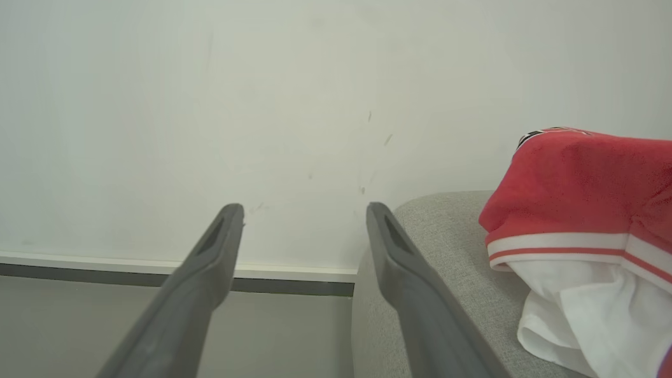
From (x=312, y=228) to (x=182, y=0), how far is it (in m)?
0.39

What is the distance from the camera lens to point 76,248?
1.847 ft

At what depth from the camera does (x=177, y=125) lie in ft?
1.52

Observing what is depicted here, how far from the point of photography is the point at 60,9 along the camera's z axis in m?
0.39

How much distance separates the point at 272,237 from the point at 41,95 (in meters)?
0.43

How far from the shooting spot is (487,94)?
450 mm

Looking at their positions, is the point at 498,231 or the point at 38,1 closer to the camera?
the point at 498,231

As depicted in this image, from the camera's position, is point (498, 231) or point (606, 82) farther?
point (606, 82)

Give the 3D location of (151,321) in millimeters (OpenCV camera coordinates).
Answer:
(-40, 29, 62)

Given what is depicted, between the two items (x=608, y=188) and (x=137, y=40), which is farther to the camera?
(x=137, y=40)

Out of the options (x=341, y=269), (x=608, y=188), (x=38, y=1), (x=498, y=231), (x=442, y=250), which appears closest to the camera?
(x=608, y=188)

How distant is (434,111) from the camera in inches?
18.09

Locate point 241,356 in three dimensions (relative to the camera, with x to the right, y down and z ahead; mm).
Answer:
(-161, 287, 499)

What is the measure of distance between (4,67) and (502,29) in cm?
71.4

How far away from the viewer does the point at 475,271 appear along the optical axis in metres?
0.25

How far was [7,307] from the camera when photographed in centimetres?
52.0

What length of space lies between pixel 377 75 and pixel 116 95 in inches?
15.21

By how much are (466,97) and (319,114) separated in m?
0.21

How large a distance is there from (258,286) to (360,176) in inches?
12.23

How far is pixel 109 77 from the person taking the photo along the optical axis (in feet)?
1.41

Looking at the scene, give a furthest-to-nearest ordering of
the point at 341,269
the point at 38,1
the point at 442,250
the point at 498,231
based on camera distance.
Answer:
the point at 341,269, the point at 38,1, the point at 442,250, the point at 498,231

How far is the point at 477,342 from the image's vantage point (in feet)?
0.20

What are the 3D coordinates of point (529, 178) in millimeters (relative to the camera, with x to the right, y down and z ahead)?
(126, -7, 205)
